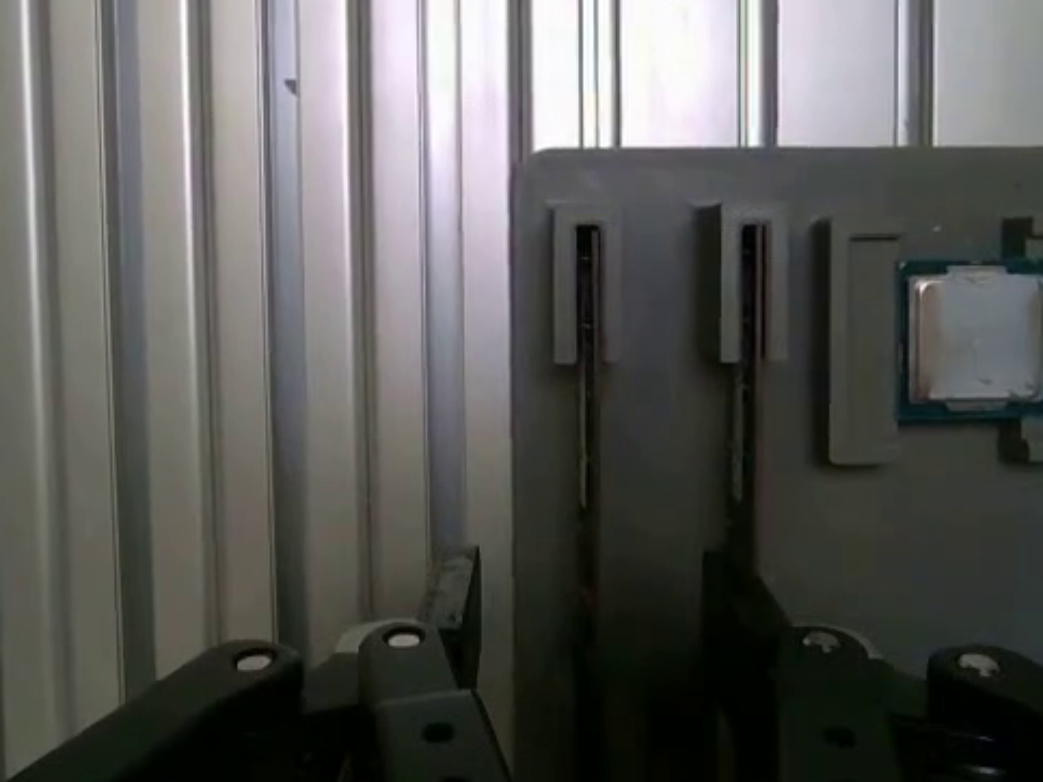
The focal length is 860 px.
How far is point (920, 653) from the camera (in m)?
0.211
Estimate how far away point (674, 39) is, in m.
0.211
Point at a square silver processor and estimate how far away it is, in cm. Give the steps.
Position in the image: (979, 348)
Opposite edges: (978, 266), (978, 407)
Apparent size = 407 − 266 = 141 px
Physical size ≈ 3.3 cm
Depth = focal length × physical size ÷ apparent size = 860 × 3.3 ÷ 141 = 20.1 cm
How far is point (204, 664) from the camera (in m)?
0.101
